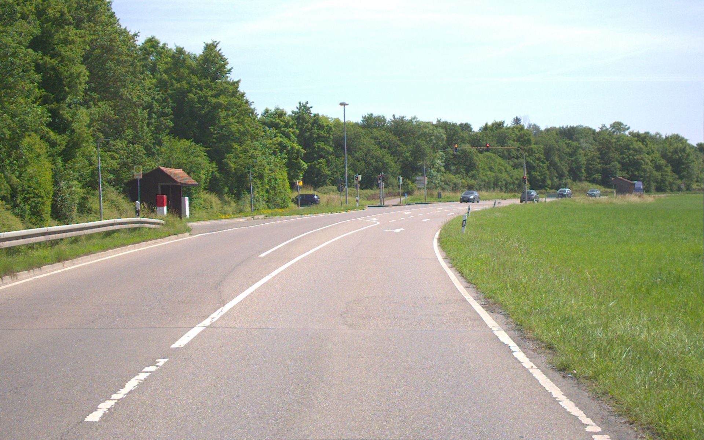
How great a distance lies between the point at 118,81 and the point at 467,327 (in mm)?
57705

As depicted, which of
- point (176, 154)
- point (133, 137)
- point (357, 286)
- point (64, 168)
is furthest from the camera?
point (176, 154)

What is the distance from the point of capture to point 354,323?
15.1m

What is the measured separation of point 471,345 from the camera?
13.0m

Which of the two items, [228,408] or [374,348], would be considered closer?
[228,408]

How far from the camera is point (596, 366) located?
10.7 m

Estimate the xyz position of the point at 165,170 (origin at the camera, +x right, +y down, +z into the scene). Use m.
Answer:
(-10.17, -2.48, 69.56)

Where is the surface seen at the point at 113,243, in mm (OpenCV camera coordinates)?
(-6121, 722, 32540)

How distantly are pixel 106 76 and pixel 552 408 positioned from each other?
2453 inches

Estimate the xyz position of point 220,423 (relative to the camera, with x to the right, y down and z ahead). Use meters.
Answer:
(-0.86, 1.38, 8.38)

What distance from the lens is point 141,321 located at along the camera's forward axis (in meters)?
15.2

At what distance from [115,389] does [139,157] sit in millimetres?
59773

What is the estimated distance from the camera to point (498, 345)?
1296cm

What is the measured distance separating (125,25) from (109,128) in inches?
263

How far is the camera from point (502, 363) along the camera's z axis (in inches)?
456

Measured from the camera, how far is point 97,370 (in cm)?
1090

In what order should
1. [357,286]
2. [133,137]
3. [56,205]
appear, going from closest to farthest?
[357,286] < [56,205] < [133,137]

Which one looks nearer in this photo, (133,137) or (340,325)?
(340,325)

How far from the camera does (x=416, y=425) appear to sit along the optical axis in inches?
328

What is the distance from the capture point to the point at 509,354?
12.3m

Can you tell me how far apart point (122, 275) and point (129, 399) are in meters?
14.8

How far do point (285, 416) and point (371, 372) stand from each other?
228cm

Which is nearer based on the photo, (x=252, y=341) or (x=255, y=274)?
(x=252, y=341)
